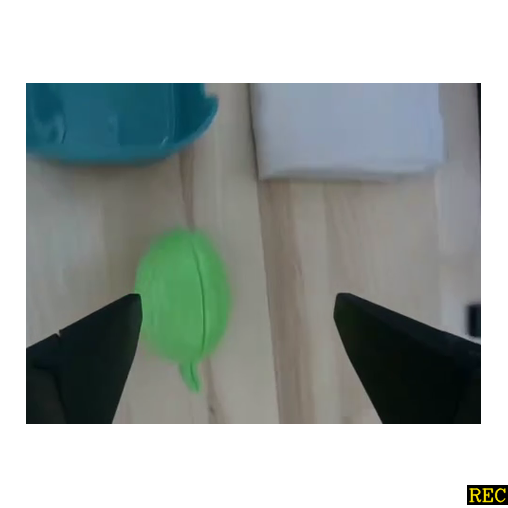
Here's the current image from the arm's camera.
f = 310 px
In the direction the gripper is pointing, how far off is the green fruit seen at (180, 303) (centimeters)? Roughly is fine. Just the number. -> 3
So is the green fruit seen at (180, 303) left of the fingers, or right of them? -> left
